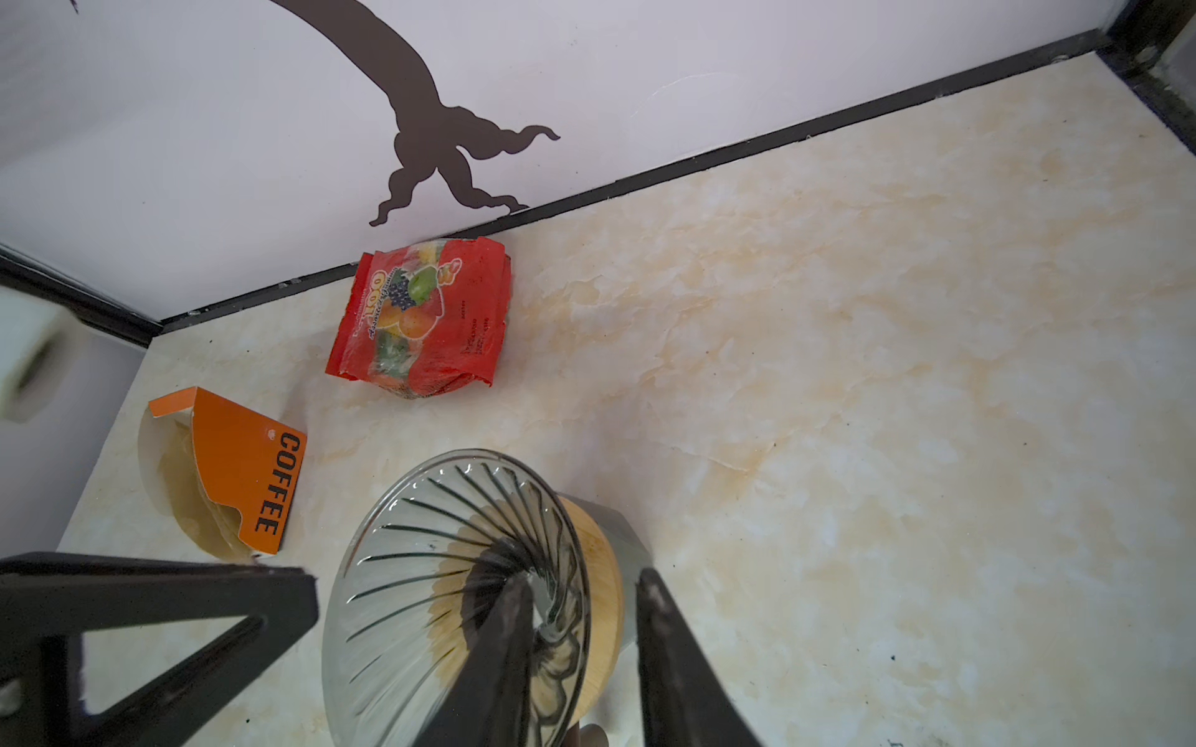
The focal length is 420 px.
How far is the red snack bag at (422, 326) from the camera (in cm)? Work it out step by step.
Actual span: about 14.7 cm
Edges: (403, 396), (446, 239)
Apparent span = sqrt((446 - 403)^2 + (396 - 239)^2) = 163 px
Depth = focal length * actual span / apparent span = 420 * 14.7 / 163 = 37.9 cm
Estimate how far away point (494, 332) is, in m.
0.371
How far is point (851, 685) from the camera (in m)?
0.229
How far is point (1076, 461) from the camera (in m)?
0.235
